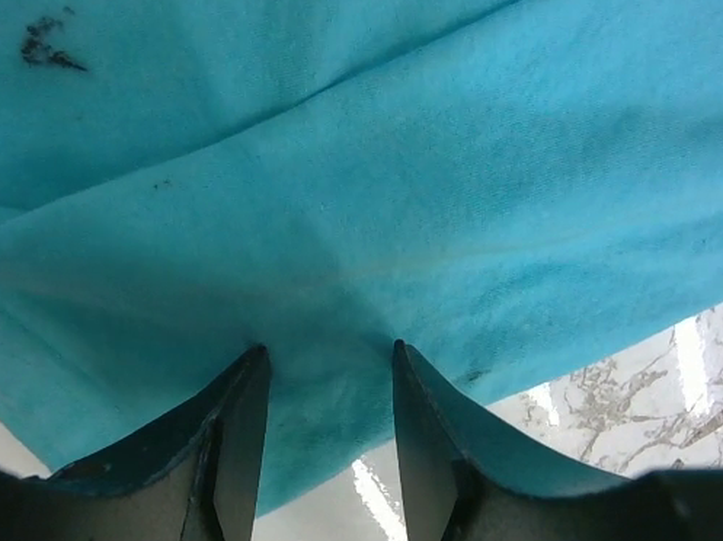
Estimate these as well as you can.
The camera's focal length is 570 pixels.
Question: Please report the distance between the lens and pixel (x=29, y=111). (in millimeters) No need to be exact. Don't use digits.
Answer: One hundred nine millimetres

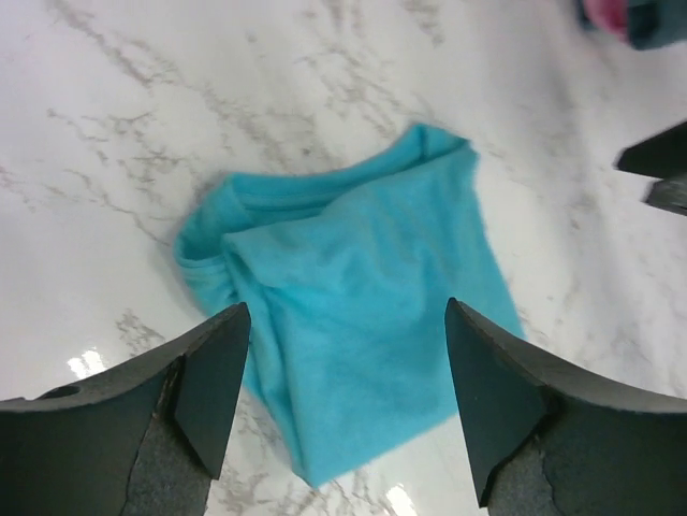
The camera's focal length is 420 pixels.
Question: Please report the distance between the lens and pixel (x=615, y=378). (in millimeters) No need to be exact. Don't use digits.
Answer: Four hundred sixty millimetres

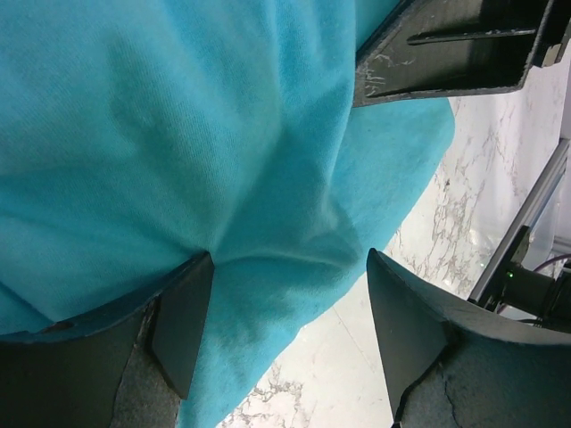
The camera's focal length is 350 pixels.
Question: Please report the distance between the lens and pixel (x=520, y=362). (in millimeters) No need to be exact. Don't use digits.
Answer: Forty-nine millimetres

